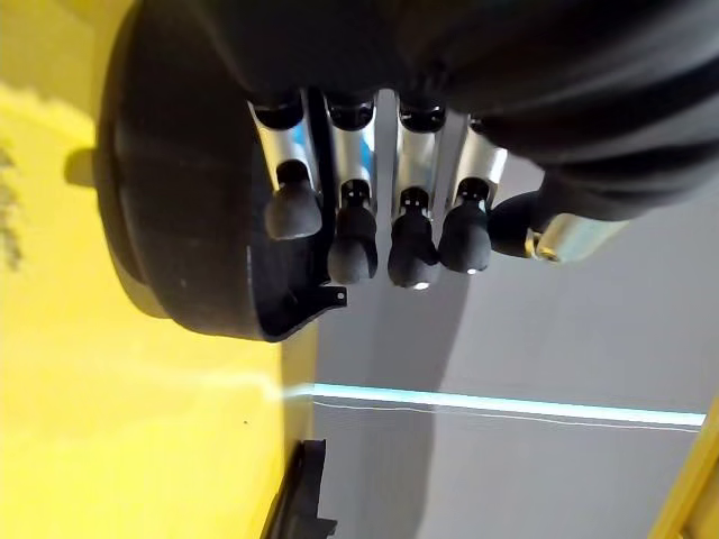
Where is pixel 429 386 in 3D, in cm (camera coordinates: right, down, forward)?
(14.7, 23.0, 83.3)

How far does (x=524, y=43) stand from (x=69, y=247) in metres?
0.130

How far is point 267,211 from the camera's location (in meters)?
0.110

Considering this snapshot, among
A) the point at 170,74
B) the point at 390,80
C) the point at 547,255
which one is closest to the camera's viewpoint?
the point at 390,80

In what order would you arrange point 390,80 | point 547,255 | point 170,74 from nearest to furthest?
point 390,80 < point 547,255 < point 170,74

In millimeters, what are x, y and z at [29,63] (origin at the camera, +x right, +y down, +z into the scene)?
(-86, -58, 88)

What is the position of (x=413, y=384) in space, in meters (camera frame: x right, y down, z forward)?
(0.110, 0.225, 0.835)

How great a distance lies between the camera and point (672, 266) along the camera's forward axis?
71.5cm

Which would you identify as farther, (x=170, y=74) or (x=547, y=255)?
(x=170, y=74)

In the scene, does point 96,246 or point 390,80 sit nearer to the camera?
point 390,80

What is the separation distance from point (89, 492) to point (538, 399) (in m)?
0.869

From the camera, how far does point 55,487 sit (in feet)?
0.369

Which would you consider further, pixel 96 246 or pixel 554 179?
pixel 96 246

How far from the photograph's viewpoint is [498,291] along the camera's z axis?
0.759 meters

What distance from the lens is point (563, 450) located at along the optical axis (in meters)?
0.849

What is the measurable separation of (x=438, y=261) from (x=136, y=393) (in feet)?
0.453

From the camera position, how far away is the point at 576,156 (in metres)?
0.057

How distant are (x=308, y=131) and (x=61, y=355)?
10.3 centimetres

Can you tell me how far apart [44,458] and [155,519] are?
96mm

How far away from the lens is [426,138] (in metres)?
0.100

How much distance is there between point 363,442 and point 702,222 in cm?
86.8

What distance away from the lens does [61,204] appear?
10.3 cm

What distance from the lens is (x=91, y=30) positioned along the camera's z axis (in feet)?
0.346
